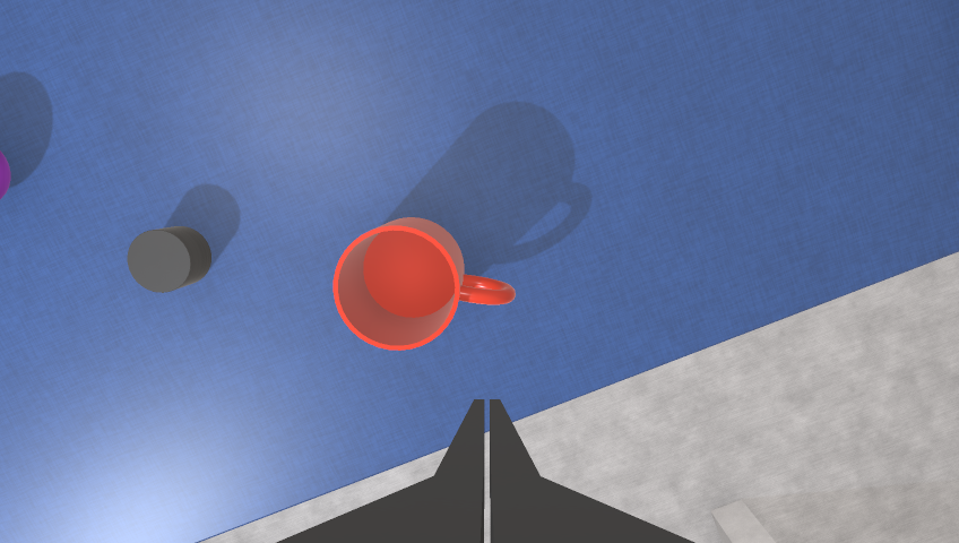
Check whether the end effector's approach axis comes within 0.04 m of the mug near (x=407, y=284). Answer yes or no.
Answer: No.
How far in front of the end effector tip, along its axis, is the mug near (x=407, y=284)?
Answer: Approximately 32.0 cm.
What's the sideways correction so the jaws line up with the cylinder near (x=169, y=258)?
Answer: Left 22.0 cm.
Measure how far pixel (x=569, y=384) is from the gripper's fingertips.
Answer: Approximately 34.6 cm.
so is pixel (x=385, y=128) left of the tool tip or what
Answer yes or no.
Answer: Yes.
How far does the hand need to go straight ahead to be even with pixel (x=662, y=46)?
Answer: Approximately 31.9 cm.
